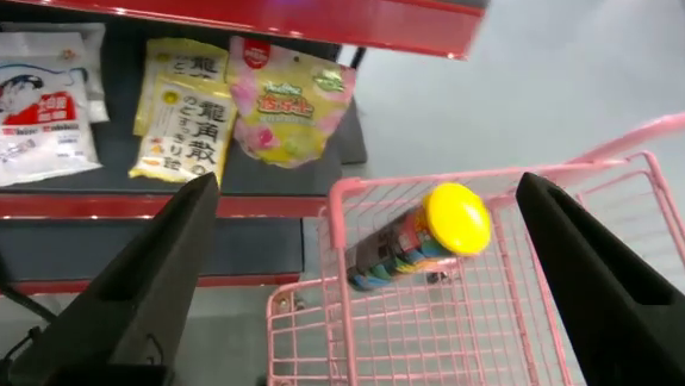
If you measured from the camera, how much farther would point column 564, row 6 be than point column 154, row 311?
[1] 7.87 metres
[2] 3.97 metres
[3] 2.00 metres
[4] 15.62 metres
[3] 2.00 metres

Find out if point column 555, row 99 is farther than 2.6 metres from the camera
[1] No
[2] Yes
[1] No

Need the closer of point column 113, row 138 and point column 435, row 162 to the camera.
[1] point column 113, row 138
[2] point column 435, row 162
[1] point column 113, row 138

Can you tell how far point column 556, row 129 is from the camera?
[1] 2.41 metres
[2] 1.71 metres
[2] 1.71 metres

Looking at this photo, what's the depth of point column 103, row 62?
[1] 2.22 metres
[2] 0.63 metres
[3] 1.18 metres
[2] 0.63 metres

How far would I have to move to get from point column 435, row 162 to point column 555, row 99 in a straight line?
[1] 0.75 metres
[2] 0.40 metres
[1] 0.75 metres

